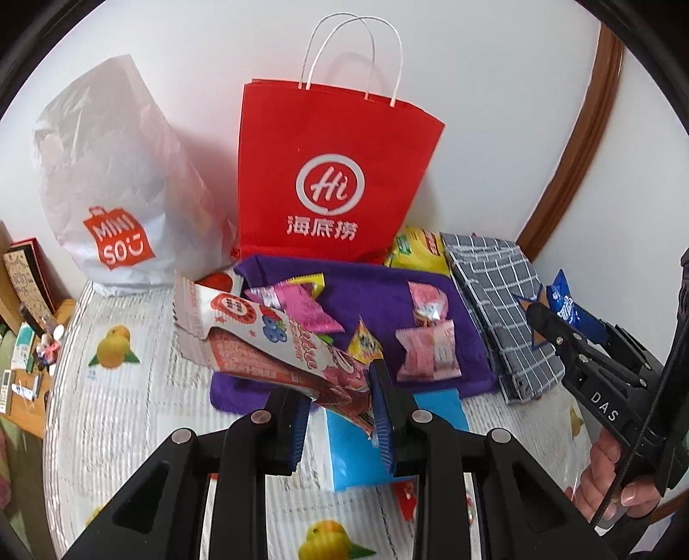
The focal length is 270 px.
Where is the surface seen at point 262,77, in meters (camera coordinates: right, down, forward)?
(-0.107, -0.309, 0.260)

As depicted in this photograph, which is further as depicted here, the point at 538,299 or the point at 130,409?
the point at 538,299

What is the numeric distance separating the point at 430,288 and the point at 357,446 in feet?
0.839

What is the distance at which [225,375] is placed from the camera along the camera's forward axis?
241 mm

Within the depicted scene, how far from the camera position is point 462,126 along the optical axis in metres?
0.363

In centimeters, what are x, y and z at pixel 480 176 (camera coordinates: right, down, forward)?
(29.2, -25.5, 45.1)

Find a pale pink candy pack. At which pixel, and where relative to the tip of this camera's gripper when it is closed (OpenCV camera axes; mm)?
(431, 353), offset (118, 35, 193)

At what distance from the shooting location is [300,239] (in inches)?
14.18

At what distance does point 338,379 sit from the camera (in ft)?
0.308

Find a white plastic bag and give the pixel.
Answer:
[116,181]

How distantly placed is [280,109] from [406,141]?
14.5 centimetres

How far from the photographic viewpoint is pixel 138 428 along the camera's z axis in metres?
0.202

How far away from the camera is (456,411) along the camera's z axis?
0.246 metres

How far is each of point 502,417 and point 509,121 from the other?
536mm

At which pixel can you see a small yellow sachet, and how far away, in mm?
(364, 344), 284 mm

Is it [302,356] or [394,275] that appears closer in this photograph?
[302,356]

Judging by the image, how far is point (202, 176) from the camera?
1.167ft

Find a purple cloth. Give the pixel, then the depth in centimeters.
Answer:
[379,293], 41.0 centimeters

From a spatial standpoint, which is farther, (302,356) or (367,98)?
(367,98)

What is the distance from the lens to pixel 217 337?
0.066 m

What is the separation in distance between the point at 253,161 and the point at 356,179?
12.5 cm
